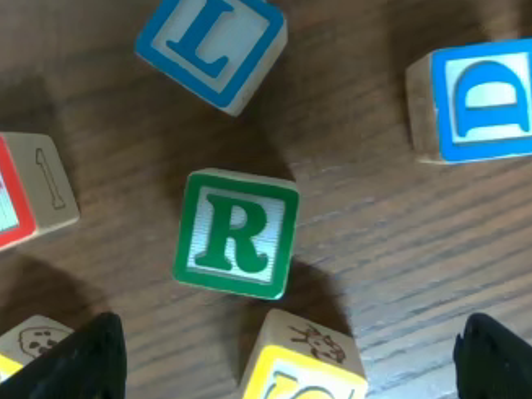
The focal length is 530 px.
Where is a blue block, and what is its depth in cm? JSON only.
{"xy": [490, 92], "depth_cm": 13.8}
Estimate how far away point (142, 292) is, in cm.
17.0
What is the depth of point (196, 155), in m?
0.17
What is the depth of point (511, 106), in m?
0.14
